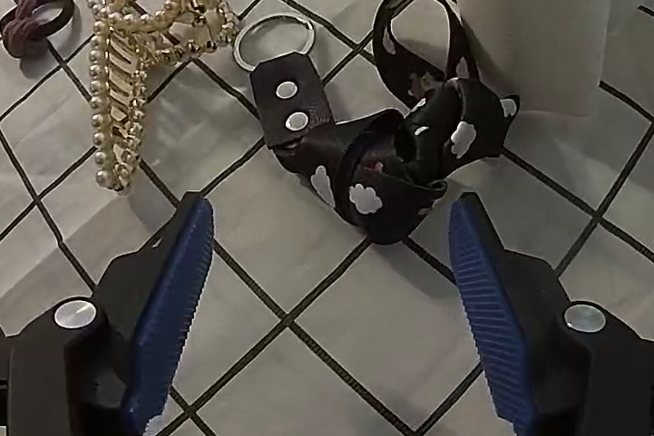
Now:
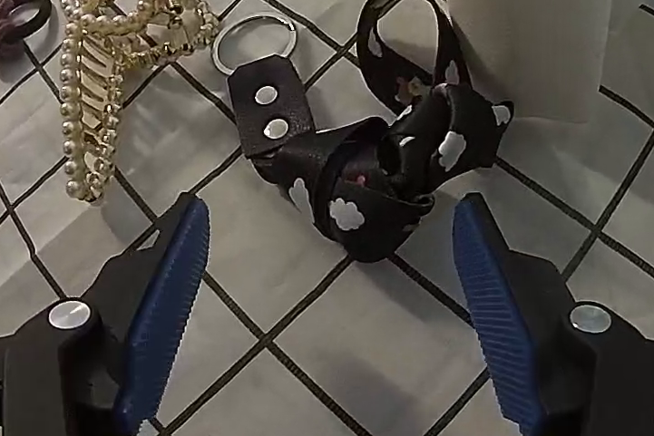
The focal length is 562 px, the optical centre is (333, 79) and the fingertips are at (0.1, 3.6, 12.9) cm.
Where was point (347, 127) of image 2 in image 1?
[364, 118]
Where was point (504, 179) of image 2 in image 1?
[511, 169]
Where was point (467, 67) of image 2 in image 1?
[476, 64]
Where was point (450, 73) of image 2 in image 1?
[460, 69]
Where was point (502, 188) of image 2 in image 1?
[509, 176]
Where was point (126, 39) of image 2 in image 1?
[150, 37]
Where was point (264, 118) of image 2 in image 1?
[285, 111]
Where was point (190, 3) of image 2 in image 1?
[212, 3]
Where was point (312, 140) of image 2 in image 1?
[331, 131]
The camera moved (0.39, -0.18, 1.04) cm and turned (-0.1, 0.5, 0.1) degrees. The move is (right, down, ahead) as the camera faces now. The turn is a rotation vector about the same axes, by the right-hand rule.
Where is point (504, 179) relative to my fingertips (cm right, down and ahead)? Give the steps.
In image 1: (511, 169)
Lens distortion: small
With the camera's turn undone = (511, 169) rotated by (0.1, -0.5, -0.1) degrees = (506, 167)
Parallax in y = 167 - 179 = -12 px
Pixels from centre = 167 - 79 = 88 px
Depth = (focal length * move down - pixels from centre * move ahead) / parallax = (562 * (-0.18) - 88 * 1.04) / (-12) = (-101.16 - 91.52) / (-12) = -192.68 / (-12) = 16.1 cm
Right of the camera: about 5.1 cm
Down from the camera: about 3.0 cm
From the fingertips = (right, down, depth) - fingertips = (5.1, 3.0, 16.1) - (0.1, 3.6, 12.9) = (5.0, -0.6, 3.2) cm
If I closed now, would that point be between the fingertips? no
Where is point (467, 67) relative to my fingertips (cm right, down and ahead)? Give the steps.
In image 1: (476, 64)
Lens distortion: small
With the camera's turn undone = (476, 64) rotated by (0.1, -0.5, -0.1) degrees = (471, 63)
Parallax in x = 471 - 467 = 4 px, too small to triangulate
Depth by eye: about 15.0 cm
Right of the camera = (x - centre x) * depth / focal length = (467 - 333) * 15.0 / 562 = 3.6 cm
Down from the camera = (y - centre y) * depth / focal length = (67 - 79) * 15.0 / 562 = -0.3 cm
From the fingertips = (right, down, depth) - fingertips = (3.6, -0.3, 15.0) - (0.1, 3.6, 12.9) = (3.5, -3.9, 2.1) cm
If I closed now, would that point be between the fingertips? no
